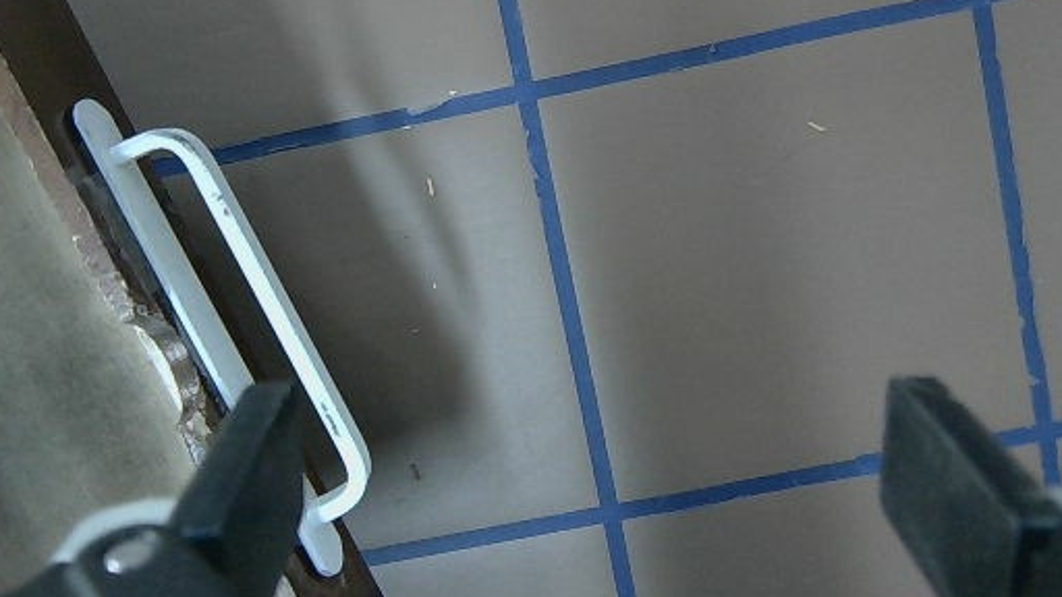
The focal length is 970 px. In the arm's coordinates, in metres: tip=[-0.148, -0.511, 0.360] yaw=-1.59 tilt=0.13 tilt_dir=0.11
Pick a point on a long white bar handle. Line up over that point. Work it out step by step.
Long white bar handle: at (115, 152)
Spot straight below the gripper: (570, 188)
Gap right in the picture ≈ -0.171 m
Gap up in the picture ≈ 0.030 m
Picture right, in the arm's axes = (cos(yaw), sin(yaw)) = (cos(-1.59), sin(-1.59)) = (-0.019, -1.000)
Picture up, in the arm's axes = (-sin(yaw), cos(yaw)) = (1.000, -0.019)
Move = gap right · picture right + gap up · picture up = -0.171 · (-0.019, -1.000) + 0.030 · (1.000, -0.019) = (0.033, 0.170) m
Goal = tip + move = (-0.148, -0.511) + (0.033, 0.170) = (-0.115, -0.341) m
Distance to move = √(0.033² + 0.170²) = 0.173 m
Lined up before moving (within 0.02 m)? 0.173 ≥ 0.02, so no
